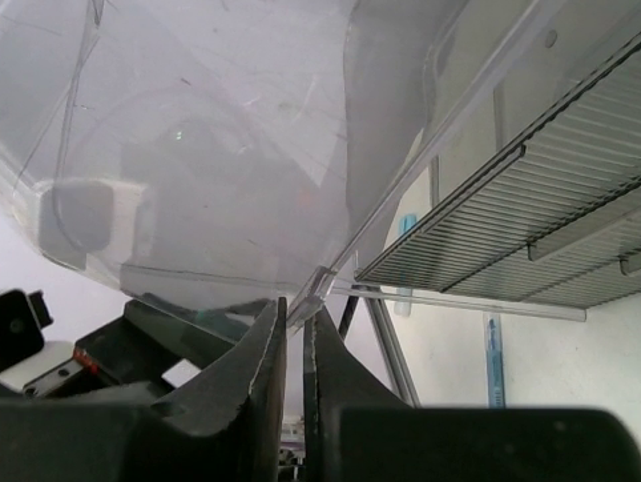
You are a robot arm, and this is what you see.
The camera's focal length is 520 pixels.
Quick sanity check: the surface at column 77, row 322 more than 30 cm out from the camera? yes
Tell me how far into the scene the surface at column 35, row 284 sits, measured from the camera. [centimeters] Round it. I'd say 67 cm.
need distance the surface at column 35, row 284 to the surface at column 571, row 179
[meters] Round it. ~0.67 m
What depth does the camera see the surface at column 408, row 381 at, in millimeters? 568 mm from the camera.
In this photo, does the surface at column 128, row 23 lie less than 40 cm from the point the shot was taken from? yes
